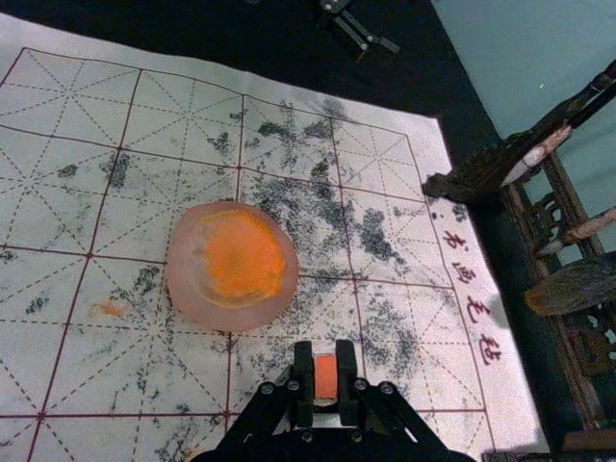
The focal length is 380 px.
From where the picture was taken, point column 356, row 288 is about thirty-one centimetres away.
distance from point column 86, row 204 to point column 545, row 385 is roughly thirty-nine centimetres
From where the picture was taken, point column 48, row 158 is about twenty-eight centimetres away.
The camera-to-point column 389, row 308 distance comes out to thirty-one centimetres.
